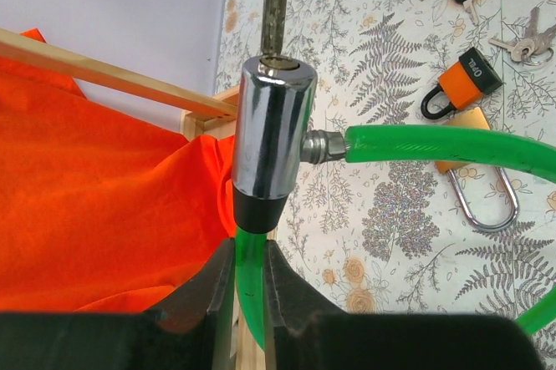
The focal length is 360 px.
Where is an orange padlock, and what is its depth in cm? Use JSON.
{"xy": [468, 82], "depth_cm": 34.1}
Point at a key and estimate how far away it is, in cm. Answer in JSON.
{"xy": [542, 38], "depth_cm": 31.6}
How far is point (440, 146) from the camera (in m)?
0.122
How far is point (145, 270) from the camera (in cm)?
41.9
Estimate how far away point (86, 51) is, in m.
0.588
